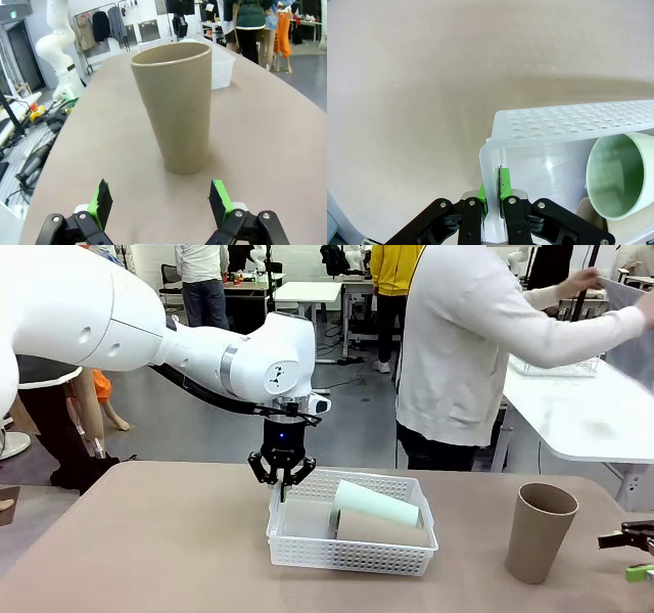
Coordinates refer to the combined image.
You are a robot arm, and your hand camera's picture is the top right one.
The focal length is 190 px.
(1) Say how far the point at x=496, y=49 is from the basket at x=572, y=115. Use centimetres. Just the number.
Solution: 9
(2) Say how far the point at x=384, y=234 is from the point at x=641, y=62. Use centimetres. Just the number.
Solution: 61
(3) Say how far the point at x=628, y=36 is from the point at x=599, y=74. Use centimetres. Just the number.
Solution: 6
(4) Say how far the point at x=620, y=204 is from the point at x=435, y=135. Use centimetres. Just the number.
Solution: 23
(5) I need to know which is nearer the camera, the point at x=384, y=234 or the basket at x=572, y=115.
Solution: basket at x=572, y=115
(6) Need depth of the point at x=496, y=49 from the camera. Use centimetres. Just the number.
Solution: 17
